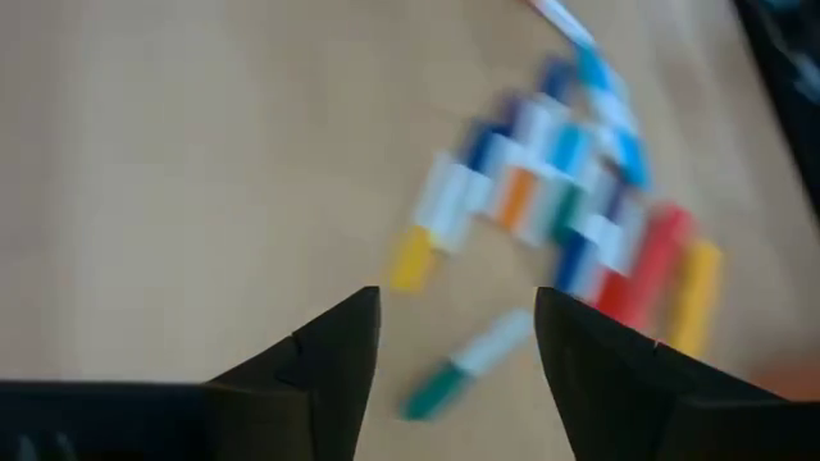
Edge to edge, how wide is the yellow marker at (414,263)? about 0.8 inches
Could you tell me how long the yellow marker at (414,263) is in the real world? about 1.5 inches
